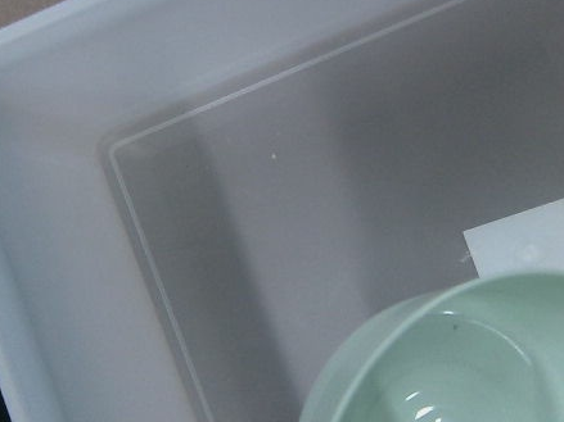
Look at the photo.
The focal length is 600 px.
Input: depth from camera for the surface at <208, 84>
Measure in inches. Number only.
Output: 9.6
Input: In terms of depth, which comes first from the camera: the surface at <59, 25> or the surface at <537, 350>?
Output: surface at <59, 25>
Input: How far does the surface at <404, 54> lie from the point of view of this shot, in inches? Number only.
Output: 9.6
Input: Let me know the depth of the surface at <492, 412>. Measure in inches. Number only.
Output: 8.4
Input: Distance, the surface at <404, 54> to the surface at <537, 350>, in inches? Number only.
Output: 4.8
